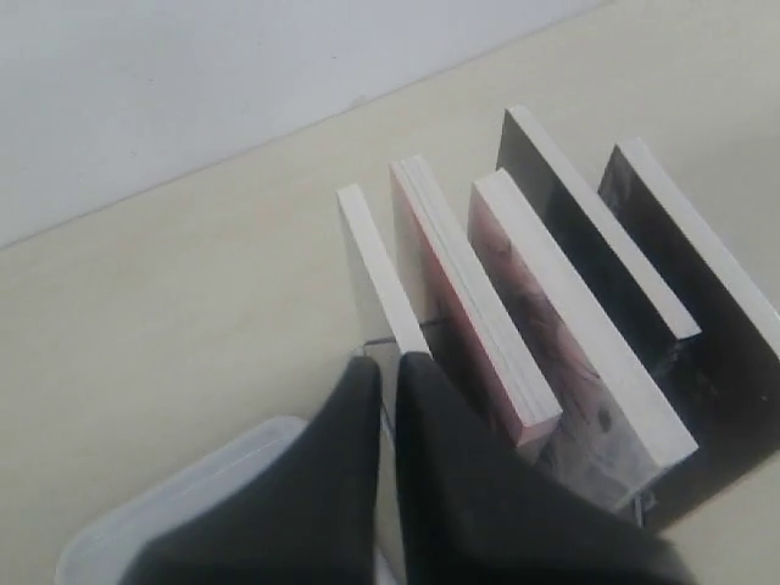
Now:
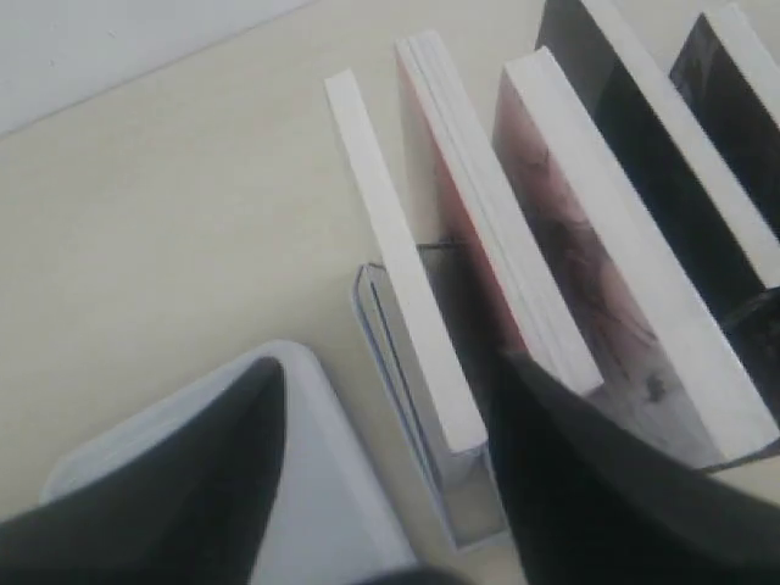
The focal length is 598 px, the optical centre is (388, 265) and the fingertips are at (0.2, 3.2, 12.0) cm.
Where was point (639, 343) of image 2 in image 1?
[589, 384]
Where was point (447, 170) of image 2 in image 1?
[435, 256]
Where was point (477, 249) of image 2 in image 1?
[461, 314]
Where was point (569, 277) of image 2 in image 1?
[534, 338]
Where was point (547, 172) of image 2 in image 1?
[511, 258]
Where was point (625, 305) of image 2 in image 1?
[576, 355]
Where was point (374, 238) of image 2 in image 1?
[380, 308]
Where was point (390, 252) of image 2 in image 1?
[394, 319]
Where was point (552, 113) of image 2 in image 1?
[511, 215]
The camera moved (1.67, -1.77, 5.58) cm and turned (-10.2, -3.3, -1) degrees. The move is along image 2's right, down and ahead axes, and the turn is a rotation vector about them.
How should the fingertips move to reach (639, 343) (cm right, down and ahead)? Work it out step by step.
Same point in image 1: (589, 384)
Lens distortion: small
Without the rotation = (589, 384) rotated by (10.2, 3.3, 1) degrees = (623, 281)
Parallax in y = 281 - 343 = -62 px
Pixels from centre = 281 - 265 = 16 px
Depth = (focal length × move down - pixels from centre × move ahead) / parallax = (598 × (-1.77) - 16 × 5.58) / (-62) = (-1058.46 - 89.28) / (-62) = -1147.74 / (-62) = 18.5 cm
Right of the camera = (x - centre x) × depth / focal length = (639 - 388) × 18.5 / 598 = 7.8 cm
Down from the camera = (y - centre y) × depth / focal length = (343 - 265) × 18.5 / 598 = 2.4 cm
Offset = (right, down, depth) - fingertips = (7.8, 2.4, 18.5) - (0.2, 3.2, 12.0) = (7.6, -0.8, 6.5) cm
Is that point where the fingertips would close? no
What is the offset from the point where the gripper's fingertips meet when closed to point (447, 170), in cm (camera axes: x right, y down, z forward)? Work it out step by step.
Same point in image 1: (435, 256)
Lens distortion: small
Without the rotation = (435, 256) rotated by (10.2, 3.3, 1) degrees = (472, 149)
Parallax in x = 472 - 447 = 25 px
Pixels from centre = 472 - 388 = 84 px
Depth = (focal length × move right - pixels from centre × move ahead) / parallax = (598 × 1.67 - 84 × 5.58) / 25 = (998.66 - 468.72) / 25 = 529.94 / 25 = 21.2 cm
Right of the camera = (x - centre x) × depth / focal length = (447 - 388) × 21.2 / 598 = 2.1 cm
Down from the camera = (y - centre y) × depth / focal length = (170 - 265) × 21.2 / 598 = -3.4 cm
Offset = (right, down, depth) - fingertips = (2.1, -3.4, 21.2) - (0.2, 3.2, 12.0) = (1.9, -6.6, 9.2) cm
Is that point where the fingertips would close? no
